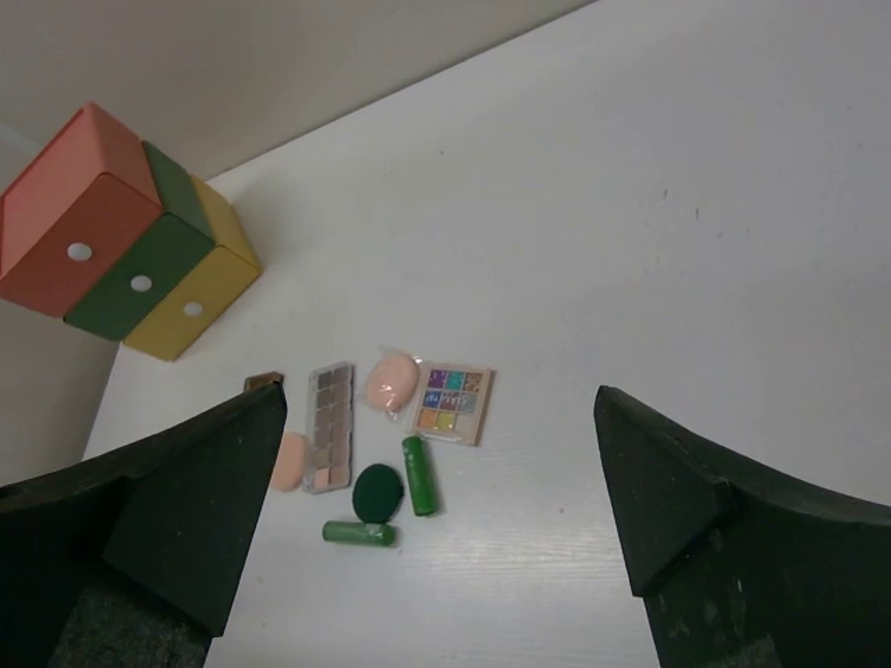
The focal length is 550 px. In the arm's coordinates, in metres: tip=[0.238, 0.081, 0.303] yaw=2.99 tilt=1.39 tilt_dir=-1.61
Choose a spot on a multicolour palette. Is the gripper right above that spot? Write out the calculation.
Multicolour palette: pixel (453, 400)
Going straight down, the gripper lands at: (665, 531)
Gap right in the image ~ -0.162 m
Gap up in the image ~ 0.121 m
Image right, in the arm's axes = (cos(yaw), sin(yaw)) = (cos(2.99), sin(2.99)) = (-0.989, 0.151)
Image up, in the arm's axes = (-sin(yaw), cos(yaw)) = (-0.151, -0.989)
Move = gap right * image right + gap up * image up = -0.162 * (-0.989, 0.151) + 0.121 * (-0.151, -0.989) = (0.142, -0.144) m
Target = tip + move = (0.238, 0.081) + (0.142, -0.144) = (0.380, -0.063) m
Distance to move = sqrt(0.142**2 + (-0.144)**2) = 0.202 m
Lined up (within 0.02 m)? 0.202 >= 0.02, so no
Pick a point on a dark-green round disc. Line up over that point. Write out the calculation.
Dark-green round disc: pixel (379, 490)
Going straight down, the gripper lands at: (665, 531)
Gap right in the image ~ -0.236 m
Gap up in the image ~ 0.048 m
Image right, in the arm's axes = (cos(yaw), sin(yaw)) = (cos(2.99), sin(2.99)) = (-0.989, 0.151)
Image up, in the arm's axes = (-sin(yaw), cos(yaw)) = (-0.151, -0.989)
Move = gap right * image right + gap up * image up = -0.236 * (-0.989, 0.151) + 0.048 * (-0.151, -0.989) = (0.226, -0.083) m
Target = tip + move = (0.238, 0.081) + (0.226, -0.083) = (0.464, -0.002) m
Distance to move = sqrt(0.226**2 + (-0.083)**2) = 0.241 m
Lined up to begin with (within 0.02 m)? 0.241 >= 0.02, so no
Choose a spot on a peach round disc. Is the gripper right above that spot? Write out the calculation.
Peach round disc: pixel (286, 479)
Going straight down, the gripper lands at: (665, 531)
Gap right in the image ~ -0.352 m
Gap up in the image ~ 0.069 m
Image right, in the arm's axes = (cos(yaw), sin(yaw)) = (cos(2.99), sin(2.99)) = (-0.989, 0.151)
Image up, in the arm's axes = (-sin(yaw), cos(yaw)) = (-0.151, -0.989)
Move = gap right * image right + gap up * image up = -0.352 * (-0.989, 0.151) + 0.069 * (-0.151, -0.989) = (0.338, -0.121) m
Target = tip + move = (0.238, 0.081) + (0.338, -0.121) = (0.576, -0.040) m
Distance to move = sqrt(0.338**2 + (-0.121)**2) = 0.359 m
Lined up (within 0.02 m)? 0.359 >= 0.02, so no
